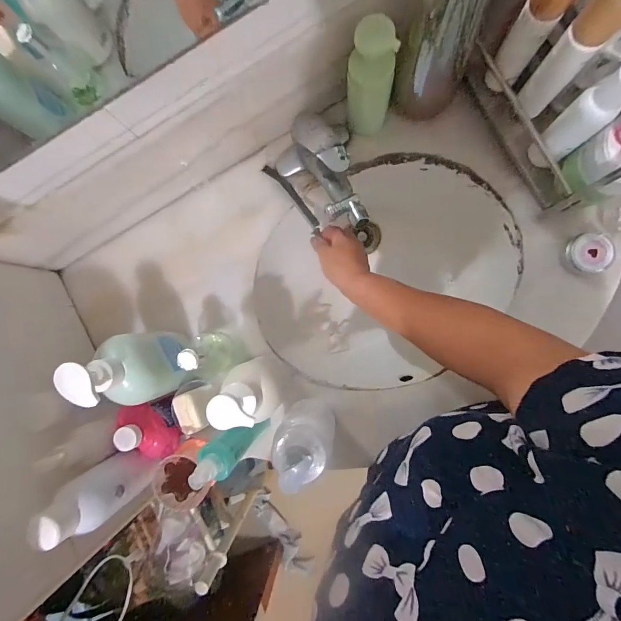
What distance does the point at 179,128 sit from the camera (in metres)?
0.44

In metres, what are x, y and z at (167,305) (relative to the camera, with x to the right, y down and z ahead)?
(-0.235, -0.008, 0.568)

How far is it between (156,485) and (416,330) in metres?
0.36

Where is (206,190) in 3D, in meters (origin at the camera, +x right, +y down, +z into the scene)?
(-0.173, -0.200, 0.574)

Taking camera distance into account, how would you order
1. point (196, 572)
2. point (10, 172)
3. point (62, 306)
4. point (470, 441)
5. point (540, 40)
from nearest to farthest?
point (470, 441), point (10, 172), point (540, 40), point (62, 306), point (196, 572)

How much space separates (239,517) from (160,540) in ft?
0.92

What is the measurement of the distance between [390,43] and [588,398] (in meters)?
0.39

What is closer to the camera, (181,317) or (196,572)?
(181,317)

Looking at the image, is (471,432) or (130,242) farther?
(130,242)

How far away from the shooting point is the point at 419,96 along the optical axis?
1.585 ft

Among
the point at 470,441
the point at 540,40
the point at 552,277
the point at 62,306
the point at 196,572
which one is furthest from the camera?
the point at 196,572

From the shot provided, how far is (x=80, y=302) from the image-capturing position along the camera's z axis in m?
0.58

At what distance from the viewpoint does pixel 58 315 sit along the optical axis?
54.6 centimetres

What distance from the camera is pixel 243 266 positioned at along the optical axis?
1.839ft

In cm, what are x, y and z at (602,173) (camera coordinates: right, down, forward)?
(32.4, -15.2, 38.4)

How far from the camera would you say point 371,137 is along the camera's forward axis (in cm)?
53.4

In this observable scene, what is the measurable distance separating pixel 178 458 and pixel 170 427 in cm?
4.4

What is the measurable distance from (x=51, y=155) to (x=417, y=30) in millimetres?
438

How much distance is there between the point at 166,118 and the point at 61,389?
324 mm

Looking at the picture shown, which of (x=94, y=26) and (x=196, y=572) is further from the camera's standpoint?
(x=196, y=572)

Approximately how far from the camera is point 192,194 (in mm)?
577

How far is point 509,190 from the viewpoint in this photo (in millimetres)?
510

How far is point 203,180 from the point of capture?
22.16 inches
